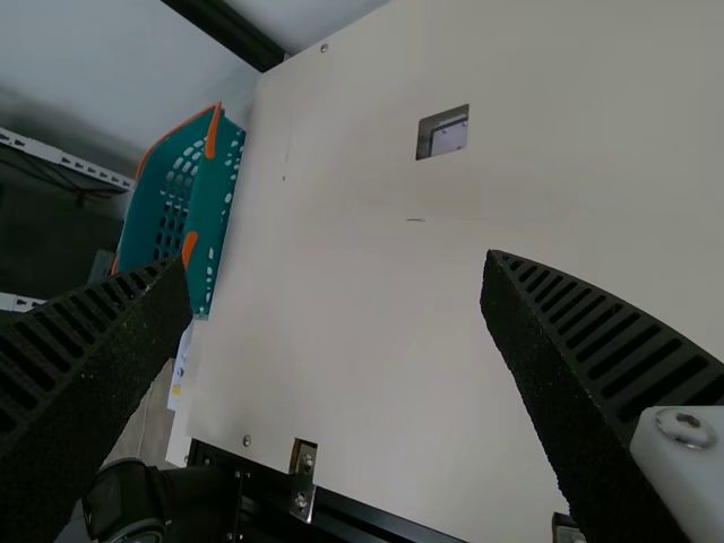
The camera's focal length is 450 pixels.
Going straight from the surface at <208, 492> to the surface at <240, 396> covers 11.9 cm.
Going straight from the surface at <129, 174> to the surface at <34, 472> covers 154.3 cm.
Going straight from the surface at <705, 156> to the surface at <194, 240> covers 62.2 cm.
